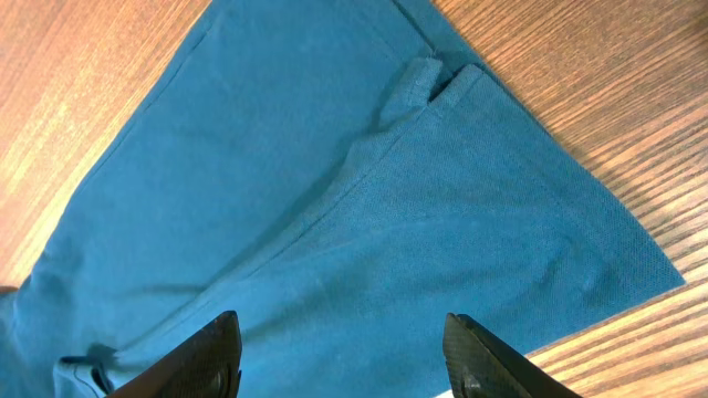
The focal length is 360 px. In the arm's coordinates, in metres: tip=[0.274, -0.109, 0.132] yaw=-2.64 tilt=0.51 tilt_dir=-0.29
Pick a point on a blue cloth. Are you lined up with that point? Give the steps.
Blue cloth: at (330, 191)
Going straight down, the gripper lands at: (434, 238)
Error right in the picture ≈ -0.074 m
Error up in the picture ≈ 0.028 m
Picture right, in the arm's axes = (cos(yaw), sin(yaw)) = (cos(-2.64), sin(-2.64)) = (-0.877, -0.481)
Picture up, in the arm's axes = (-sin(yaw), cos(yaw)) = (0.481, -0.877)
Move = error right * picture right + error up * picture up = -0.074 * (-0.877, -0.481) + 0.028 * (0.481, -0.877) = (0.078, 0.011) m
Target = tip + move = (0.274, -0.109) + (0.078, 0.011) = (0.352, -0.098) m
Length of the move = sqrt(0.078^2 + 0.011^2) = 0.079 m
Lined up (within 0.02 m)? 0.079 >= 0.02, so no
